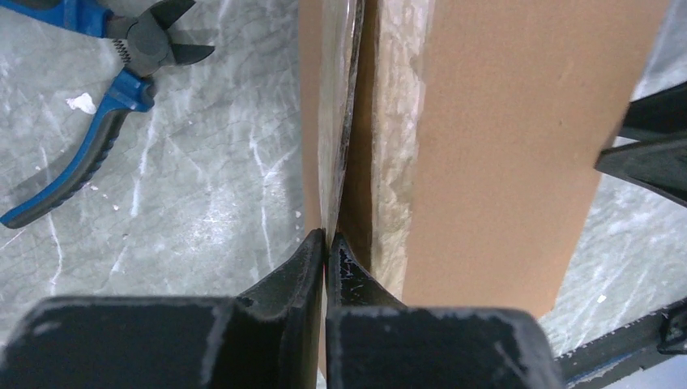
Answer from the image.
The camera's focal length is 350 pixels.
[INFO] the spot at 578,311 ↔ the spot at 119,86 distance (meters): 0.47
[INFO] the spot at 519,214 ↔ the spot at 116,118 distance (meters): 0.22
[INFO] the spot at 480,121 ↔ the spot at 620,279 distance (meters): 0.35
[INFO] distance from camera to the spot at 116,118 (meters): 0.17
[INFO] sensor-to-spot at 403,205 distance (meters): 0.15
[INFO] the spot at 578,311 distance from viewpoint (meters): 0.39
